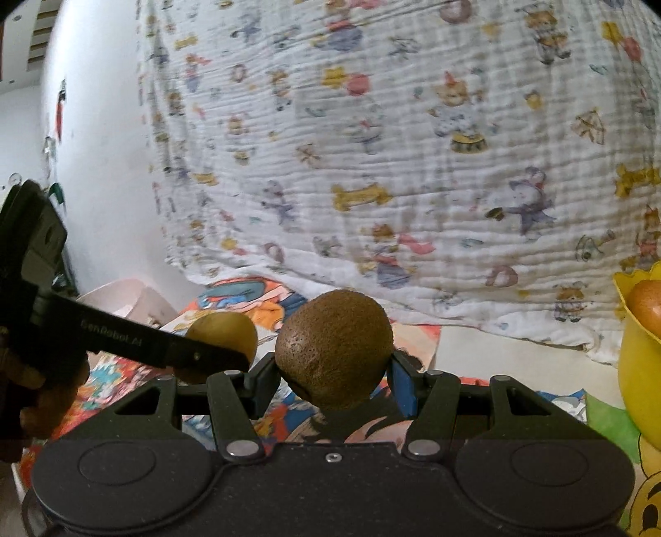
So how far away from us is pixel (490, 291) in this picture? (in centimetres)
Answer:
30.9 centimetres
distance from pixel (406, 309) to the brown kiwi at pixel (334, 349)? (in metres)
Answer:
0.256 metres
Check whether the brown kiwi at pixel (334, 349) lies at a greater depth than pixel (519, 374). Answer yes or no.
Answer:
no
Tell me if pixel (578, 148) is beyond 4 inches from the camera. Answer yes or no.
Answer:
yes
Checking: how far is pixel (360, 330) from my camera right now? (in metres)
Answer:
0.128 metres
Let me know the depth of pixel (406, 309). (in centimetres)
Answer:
36.3 centimetres
